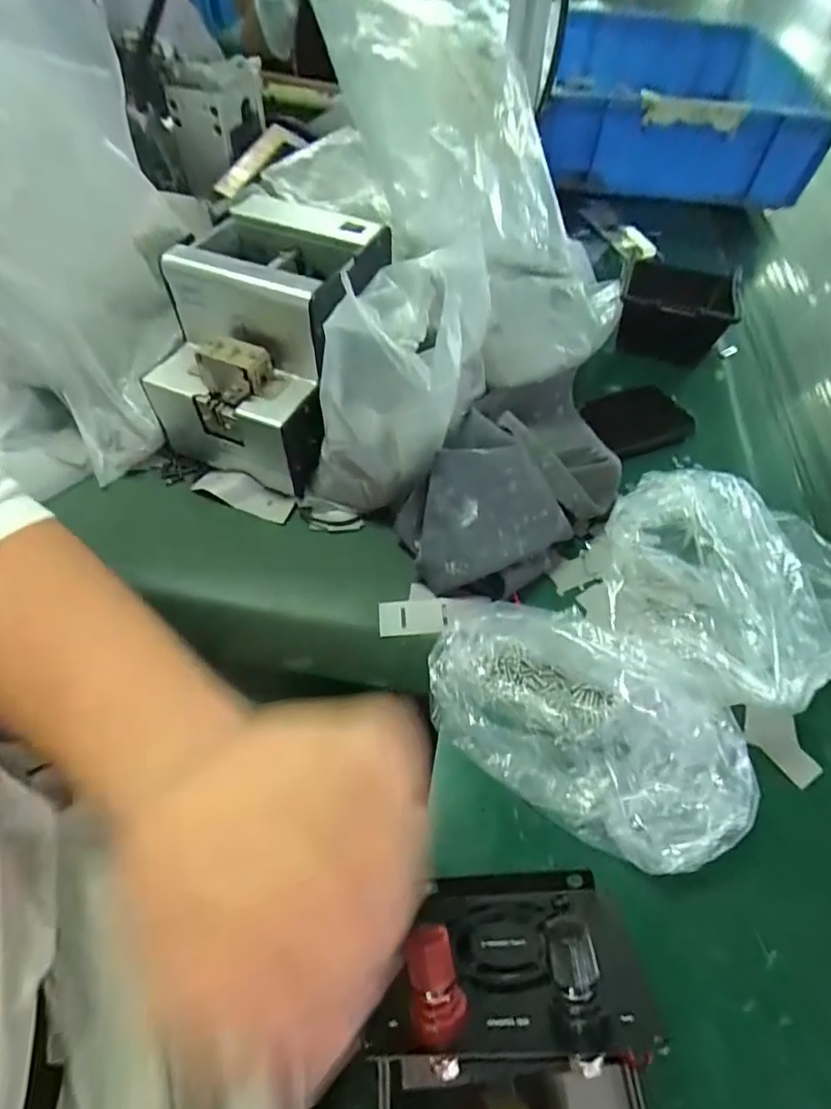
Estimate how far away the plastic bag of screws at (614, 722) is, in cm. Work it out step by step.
Endpoints: (454, 625), (747, 835)
Actual size ≈ 22.0 cm
Size in the image = √((747 - 454)² + (835 - 625)²) = 360 px
Focal length ≈ 530 px
Distance = focal length × actual size / size in the image = 530 × 22.0 / 360 = 32.4 cm
